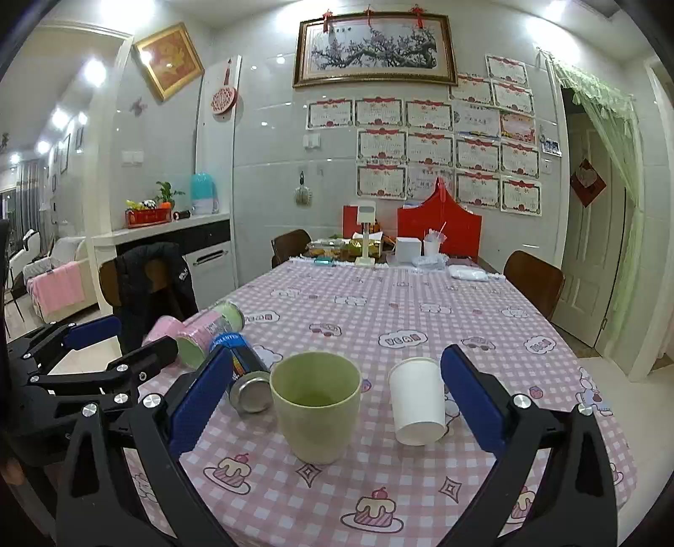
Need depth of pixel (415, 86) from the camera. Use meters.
~1.136 meters
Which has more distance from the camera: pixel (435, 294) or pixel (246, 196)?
pixel (246, 196)
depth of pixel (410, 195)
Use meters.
~1.332 meters
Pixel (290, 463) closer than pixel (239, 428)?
yep
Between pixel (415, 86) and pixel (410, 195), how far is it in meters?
~0.657 meters
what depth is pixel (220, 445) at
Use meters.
~0.225 meters
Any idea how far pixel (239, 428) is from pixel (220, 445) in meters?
~0.035 meters
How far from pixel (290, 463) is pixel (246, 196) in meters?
~1.632 meters
